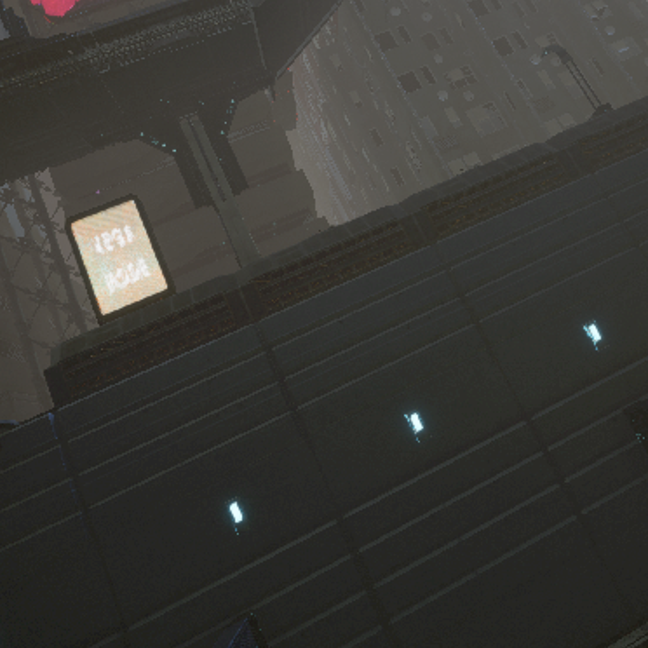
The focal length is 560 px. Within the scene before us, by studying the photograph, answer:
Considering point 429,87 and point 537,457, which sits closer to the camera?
point 537,457

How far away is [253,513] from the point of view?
52.4 feet

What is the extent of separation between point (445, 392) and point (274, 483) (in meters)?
5.45

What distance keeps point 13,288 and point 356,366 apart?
69.7ft

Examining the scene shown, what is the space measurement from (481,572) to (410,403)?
480 centimetres

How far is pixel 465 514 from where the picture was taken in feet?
50.6

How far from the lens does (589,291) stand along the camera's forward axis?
54.2 ft

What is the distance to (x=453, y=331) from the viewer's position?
54.8 ft

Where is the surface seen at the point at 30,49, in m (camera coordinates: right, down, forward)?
(-9.92, -9.48, 19.61)

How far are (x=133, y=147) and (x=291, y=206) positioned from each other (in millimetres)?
8987

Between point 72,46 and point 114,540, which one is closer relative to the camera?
point 114,540

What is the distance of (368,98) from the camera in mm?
34477

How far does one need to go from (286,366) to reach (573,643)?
1066cm

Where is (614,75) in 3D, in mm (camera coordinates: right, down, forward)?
(16575, -14177, 29073)

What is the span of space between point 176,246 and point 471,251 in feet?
56.0

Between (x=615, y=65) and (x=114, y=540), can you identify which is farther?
(x=615, y=65)

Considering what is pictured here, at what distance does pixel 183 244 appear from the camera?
29045 mm

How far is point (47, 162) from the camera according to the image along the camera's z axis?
78.9ft

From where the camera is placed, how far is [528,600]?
15.1 m

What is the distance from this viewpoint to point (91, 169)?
99.1ft

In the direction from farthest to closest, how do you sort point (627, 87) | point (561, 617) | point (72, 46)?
point (627, 87) → point (72, 46) → point (561, 617)

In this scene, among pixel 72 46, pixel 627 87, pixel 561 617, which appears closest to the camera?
pixel 561 617

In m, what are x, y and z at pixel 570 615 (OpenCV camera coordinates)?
(6.66, 7.74, 14.93)
